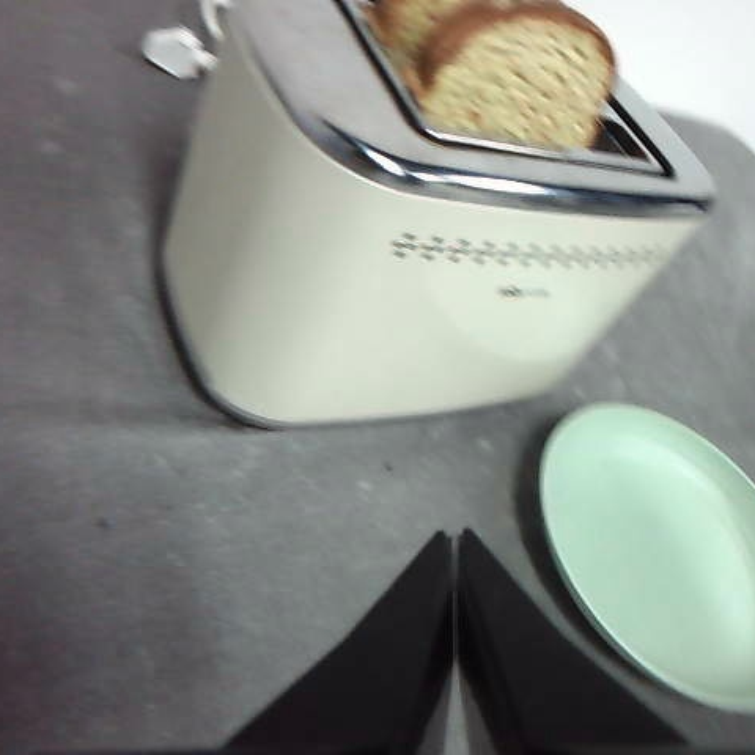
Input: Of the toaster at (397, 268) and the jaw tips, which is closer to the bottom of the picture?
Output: The jaw tips
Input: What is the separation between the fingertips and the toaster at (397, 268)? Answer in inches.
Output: Around 7.5 inches
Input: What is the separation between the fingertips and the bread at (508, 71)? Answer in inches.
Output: Around 9.8 inches
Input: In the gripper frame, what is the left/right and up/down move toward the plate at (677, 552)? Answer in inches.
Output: Right 5.6 inches / down 7.8 inches
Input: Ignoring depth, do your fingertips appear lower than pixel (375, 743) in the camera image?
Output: No
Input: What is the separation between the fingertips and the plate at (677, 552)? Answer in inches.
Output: Around 15.0 inches
